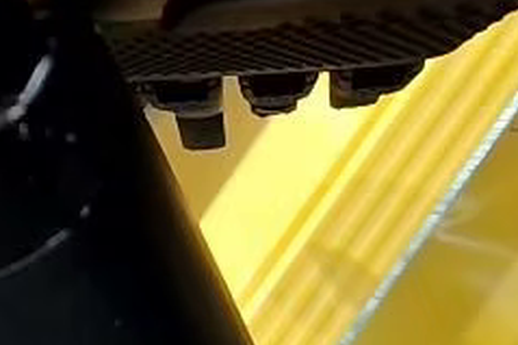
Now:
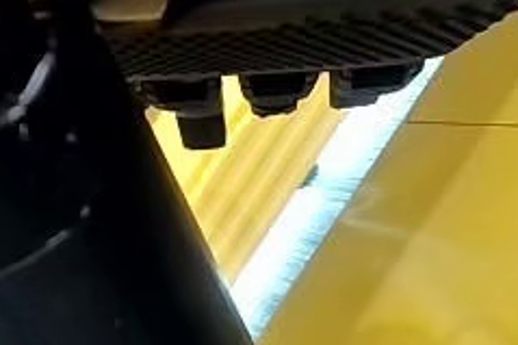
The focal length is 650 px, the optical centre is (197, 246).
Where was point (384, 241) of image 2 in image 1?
[484, 262]
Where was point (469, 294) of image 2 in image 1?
out of view
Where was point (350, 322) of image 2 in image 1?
[448, 344]
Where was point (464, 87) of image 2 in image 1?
out of view
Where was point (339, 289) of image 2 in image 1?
[434, 308]
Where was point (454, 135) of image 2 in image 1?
out of view
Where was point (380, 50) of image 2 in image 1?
on the gripper
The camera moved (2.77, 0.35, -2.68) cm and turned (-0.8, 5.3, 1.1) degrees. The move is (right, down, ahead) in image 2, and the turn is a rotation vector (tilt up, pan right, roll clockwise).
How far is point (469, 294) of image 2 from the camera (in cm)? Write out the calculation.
In image 1: out of view, so can't triangulate
Depth by eye ≈ 60.7 cm
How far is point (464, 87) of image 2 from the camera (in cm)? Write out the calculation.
In image 1: out of view, so can't triangulate
Depth by eye ≈ 76.3 cm
